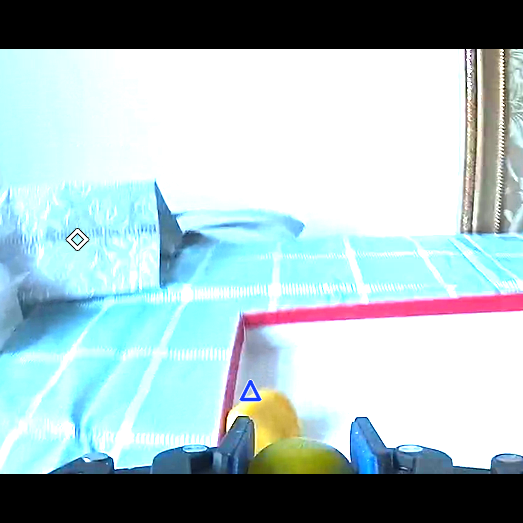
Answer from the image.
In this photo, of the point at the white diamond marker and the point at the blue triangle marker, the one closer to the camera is the point at the blue triangle marker.
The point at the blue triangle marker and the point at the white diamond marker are 28.8 cm apart.
